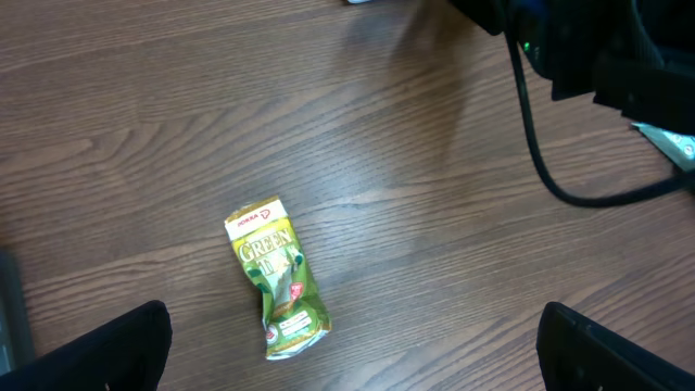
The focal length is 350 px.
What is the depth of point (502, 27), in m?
0.279
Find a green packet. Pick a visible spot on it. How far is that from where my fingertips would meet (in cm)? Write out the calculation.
Where the fingertips would meet: at (345, 321), depth ≈ 9.5 cm
Green packet: at (264, 239), depth ≈ 30.2 cm
Forward = object depth - fingertip depth = 30.2 - 9.5 = 20.7 cm
Right of the fingertips ≈ -7.1 cm
Down from the fingertips ≈ 0.3 cm
Total distance = sqrt(forward^2 + right^2 + down^2) = sqrt(20.7^2 + (-7.1)^2 + 0.3^2) = 21.9 cm
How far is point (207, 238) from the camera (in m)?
0.338
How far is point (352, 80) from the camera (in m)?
0.381
